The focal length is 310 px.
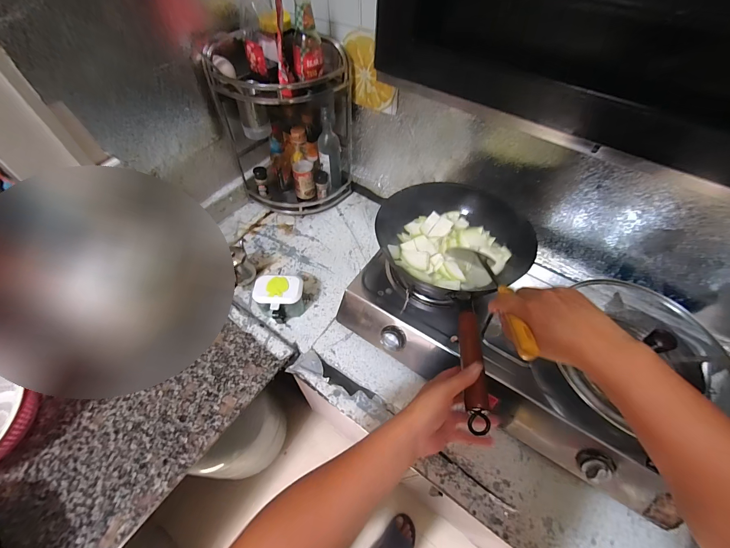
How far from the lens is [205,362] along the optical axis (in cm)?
70.7

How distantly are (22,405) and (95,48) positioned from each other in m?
0.64

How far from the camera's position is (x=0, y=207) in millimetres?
542

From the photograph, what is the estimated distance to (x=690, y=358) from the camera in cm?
59.4

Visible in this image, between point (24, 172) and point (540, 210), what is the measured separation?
3.470ft

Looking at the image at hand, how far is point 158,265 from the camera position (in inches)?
25.84

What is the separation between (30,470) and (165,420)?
0.758 feet

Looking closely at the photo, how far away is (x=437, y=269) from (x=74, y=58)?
2.456ft

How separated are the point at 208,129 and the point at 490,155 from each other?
69.7cm

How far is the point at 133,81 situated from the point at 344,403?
2.576 feet

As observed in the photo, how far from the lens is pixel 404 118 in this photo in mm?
779

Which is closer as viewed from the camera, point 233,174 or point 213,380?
point 213,380

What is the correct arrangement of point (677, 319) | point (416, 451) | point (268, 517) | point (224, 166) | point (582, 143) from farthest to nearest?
point (224, 166), point (677, 319), point (582, 143), point (416, 451), point (268, 517)

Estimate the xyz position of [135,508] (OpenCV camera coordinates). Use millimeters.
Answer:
(-407, 416, 557)

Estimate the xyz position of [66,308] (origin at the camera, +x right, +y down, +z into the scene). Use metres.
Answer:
(-0.576, 0.067, 0.606)

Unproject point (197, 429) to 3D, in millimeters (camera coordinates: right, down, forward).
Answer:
(-337, 314, 632)

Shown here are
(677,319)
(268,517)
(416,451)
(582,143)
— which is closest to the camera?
(268,517)

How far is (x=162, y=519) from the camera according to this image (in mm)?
876

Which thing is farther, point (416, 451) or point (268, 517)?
point (416, 451)

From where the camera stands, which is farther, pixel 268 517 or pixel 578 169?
pixel 578 169

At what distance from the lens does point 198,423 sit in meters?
0.64

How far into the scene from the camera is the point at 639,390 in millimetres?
281

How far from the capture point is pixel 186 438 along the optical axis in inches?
24.58
